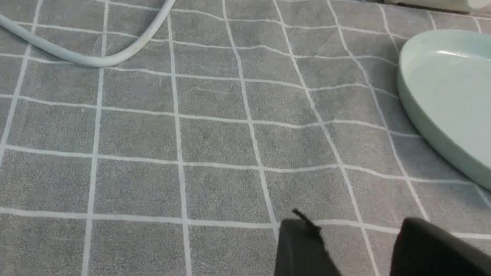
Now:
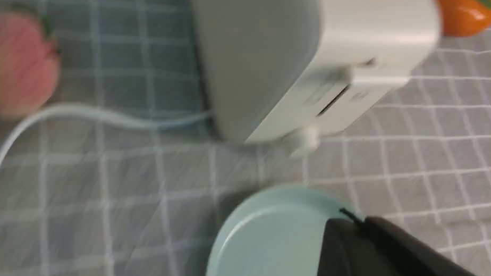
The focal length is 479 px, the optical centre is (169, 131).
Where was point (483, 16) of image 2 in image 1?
out of view
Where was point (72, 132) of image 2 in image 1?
out of view
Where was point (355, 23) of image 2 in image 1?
out of view
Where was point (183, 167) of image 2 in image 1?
[352, 15]
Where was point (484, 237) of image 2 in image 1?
out of view
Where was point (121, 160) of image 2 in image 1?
[291, 3]
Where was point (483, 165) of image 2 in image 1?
out of view
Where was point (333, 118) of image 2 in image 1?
out of view
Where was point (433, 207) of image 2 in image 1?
out of view
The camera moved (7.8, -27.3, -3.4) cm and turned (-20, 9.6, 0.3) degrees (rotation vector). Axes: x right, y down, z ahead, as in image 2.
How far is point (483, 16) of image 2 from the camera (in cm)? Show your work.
In image 1: out of view, so can't triangulate
Depth ≈ 57.3 cm
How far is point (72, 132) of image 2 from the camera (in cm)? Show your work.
In image 1: out of view, so can't triangulate
Depth ≈ 39.4 cm
